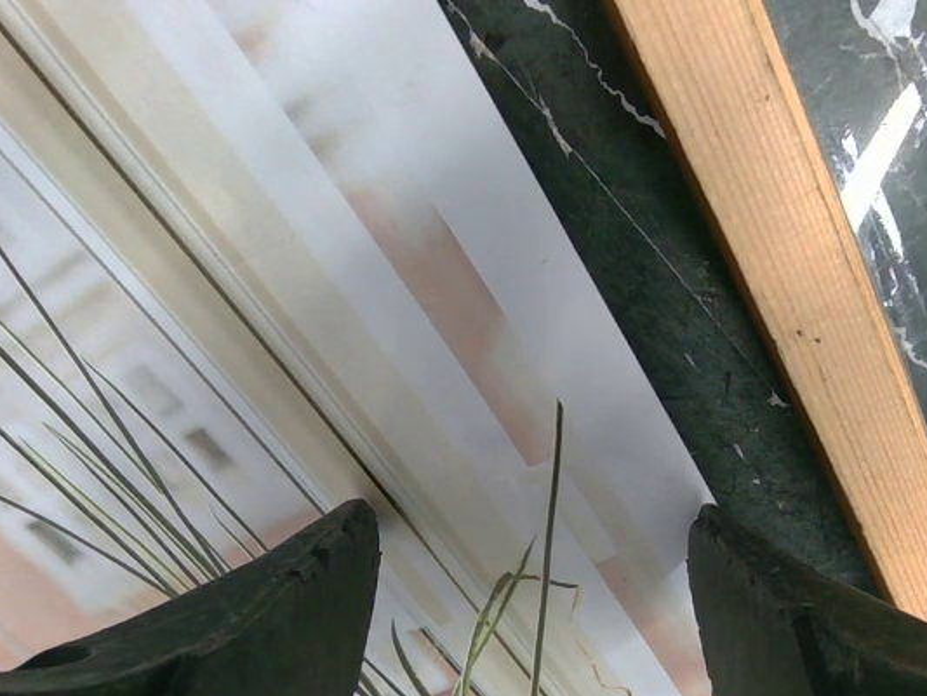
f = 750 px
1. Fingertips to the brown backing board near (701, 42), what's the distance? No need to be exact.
About 3 in
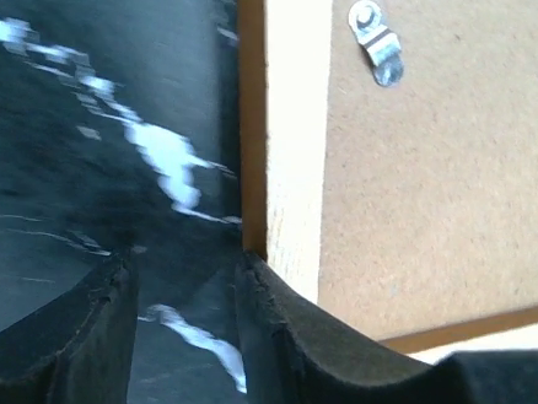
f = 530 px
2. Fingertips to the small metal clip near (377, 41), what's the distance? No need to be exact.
About 3 in
